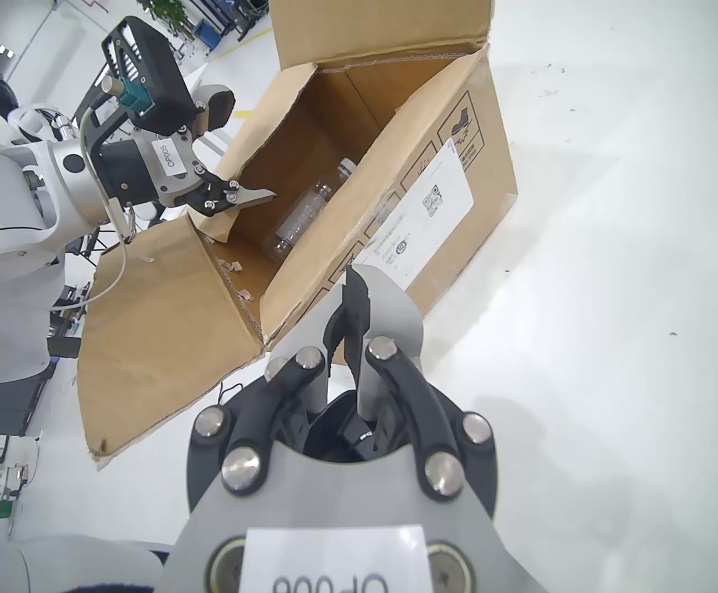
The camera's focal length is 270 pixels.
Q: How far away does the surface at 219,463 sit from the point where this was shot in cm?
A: 6.1
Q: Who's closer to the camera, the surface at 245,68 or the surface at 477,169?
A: surface at 477,169
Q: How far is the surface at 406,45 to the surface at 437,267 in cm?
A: 18.4
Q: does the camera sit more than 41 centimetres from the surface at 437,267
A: Nope
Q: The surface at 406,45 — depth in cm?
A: 20.3
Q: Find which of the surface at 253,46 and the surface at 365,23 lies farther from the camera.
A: surface at 253,46
